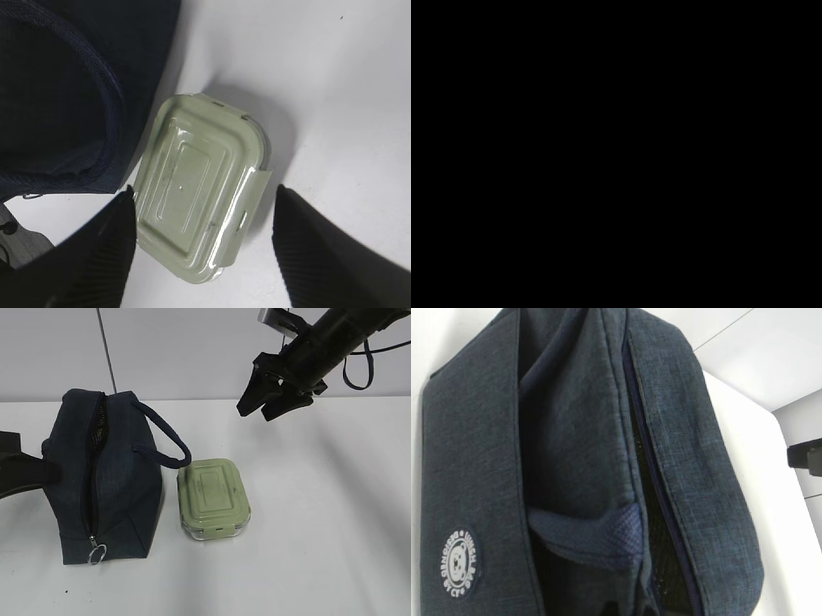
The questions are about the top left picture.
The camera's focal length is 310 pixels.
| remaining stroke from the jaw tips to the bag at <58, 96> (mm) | 121 |
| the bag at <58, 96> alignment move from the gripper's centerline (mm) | left: 100, up: 10 |
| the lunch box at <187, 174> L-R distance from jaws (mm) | left: 11 |
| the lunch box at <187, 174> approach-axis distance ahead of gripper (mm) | 121 |
